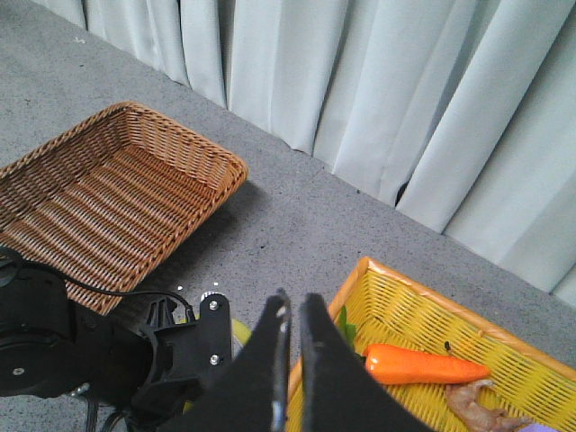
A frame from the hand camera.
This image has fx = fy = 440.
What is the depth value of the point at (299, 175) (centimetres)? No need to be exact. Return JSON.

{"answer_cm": 70}

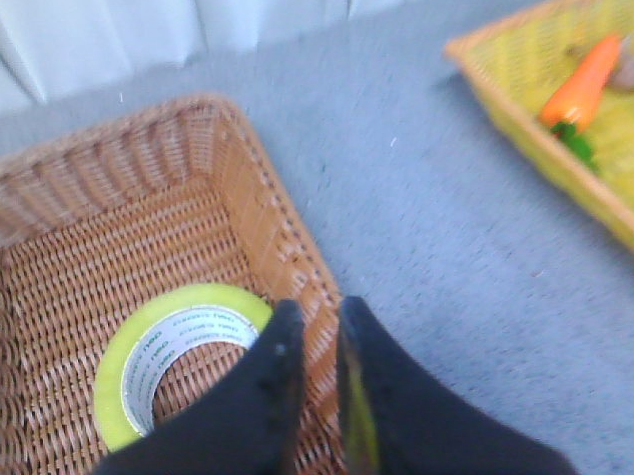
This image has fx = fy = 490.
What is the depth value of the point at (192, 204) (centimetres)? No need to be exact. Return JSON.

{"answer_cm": 40}

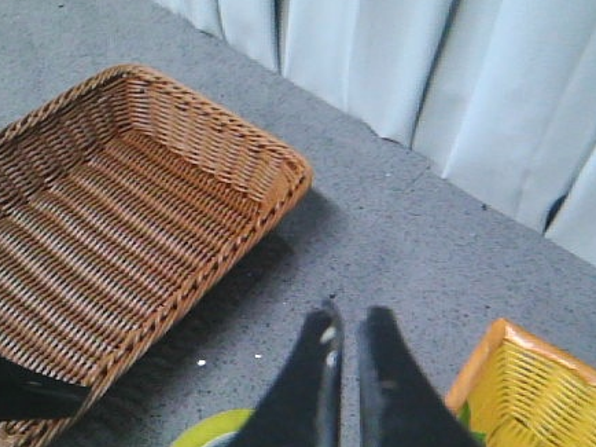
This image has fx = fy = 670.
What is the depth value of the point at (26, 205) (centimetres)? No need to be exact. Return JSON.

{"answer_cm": 60}

